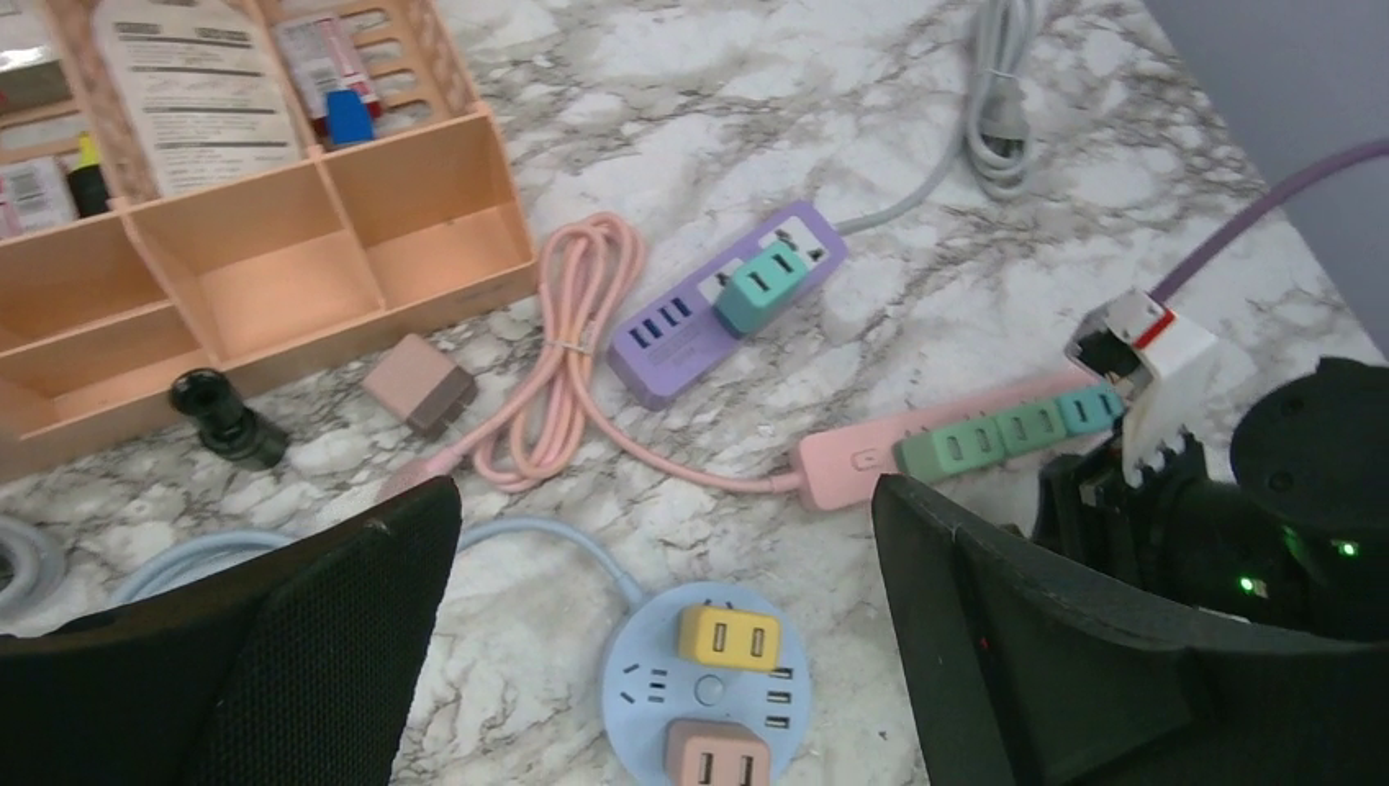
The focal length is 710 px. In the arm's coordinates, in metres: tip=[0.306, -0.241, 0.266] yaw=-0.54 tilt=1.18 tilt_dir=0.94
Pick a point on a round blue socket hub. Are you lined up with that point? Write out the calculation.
Round blue socket hub: at (706, 696)
Where the gripper would land, going straight down: (587, 567)
Gap right in the image ≈ 0.059 m
Gap up in the image ≈ -0.065 m
Image right, in the arm's axes = (cos(yaw), sin(yaw)) = (cos(-0.54), sin(-0.54)) = (0.858, -0.514)
Image up, in the arm's axes = (-sin(yaw), cos(yaw)) = (0.514, 0.858)
Move = gap right * image right + gap up * image up = 0.059 * (0.858, -0.514) + (-0.065) * (0.514, 0.858) = (0.017, -0.086) m
Goal = tip + move = (0.306, -0.241) + (0.017, -0.086) = (0.323, -0.327) m
Distance to move = sqrt(0.017^2 + (-0.086)^2) = 0.088 m
Lined up (within 0.02 m)? 0.088 >= 0.02, so no
